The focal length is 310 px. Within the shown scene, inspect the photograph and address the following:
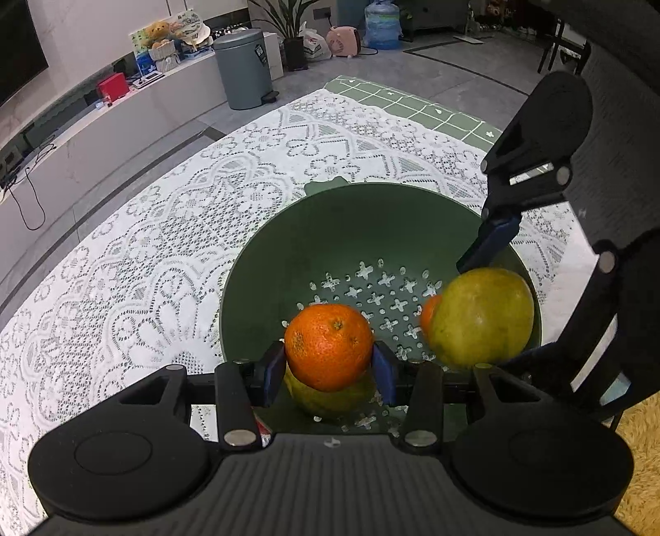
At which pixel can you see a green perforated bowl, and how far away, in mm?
(351,223), 249 mm

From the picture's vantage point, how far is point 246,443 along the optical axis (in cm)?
5.9

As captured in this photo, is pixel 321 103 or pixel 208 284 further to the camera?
pixel 321 103

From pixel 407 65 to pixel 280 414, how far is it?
2166 mm

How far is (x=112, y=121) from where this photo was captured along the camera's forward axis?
3.439 feet

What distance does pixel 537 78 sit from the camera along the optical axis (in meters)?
1.707

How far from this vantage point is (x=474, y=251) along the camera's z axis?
0.165 m

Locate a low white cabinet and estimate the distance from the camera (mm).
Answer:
(103,136), 1054 mm

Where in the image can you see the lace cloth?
(165,248)

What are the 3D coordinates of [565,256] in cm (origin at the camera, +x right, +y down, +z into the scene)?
(26.5, -2.1, 27.4)

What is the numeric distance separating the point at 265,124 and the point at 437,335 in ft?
1.429

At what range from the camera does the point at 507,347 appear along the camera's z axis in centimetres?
14.0

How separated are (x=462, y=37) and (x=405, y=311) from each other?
11.274 feet

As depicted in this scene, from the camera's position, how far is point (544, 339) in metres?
0.229

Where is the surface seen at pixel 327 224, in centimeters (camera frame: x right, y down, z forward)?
(-0.3, -4.0, 24.2)

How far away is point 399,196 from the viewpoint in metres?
0.230

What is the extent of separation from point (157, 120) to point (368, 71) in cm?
125.4

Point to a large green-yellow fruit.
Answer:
[483, 316]

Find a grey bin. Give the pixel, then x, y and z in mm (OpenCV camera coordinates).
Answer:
[243, 68], at (-419, -989, 1193)

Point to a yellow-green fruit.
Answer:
(330,398)

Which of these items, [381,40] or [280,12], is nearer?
[280,12]

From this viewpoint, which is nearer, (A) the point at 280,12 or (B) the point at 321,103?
(B) the point at 321,103

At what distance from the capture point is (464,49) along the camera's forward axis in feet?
6.561
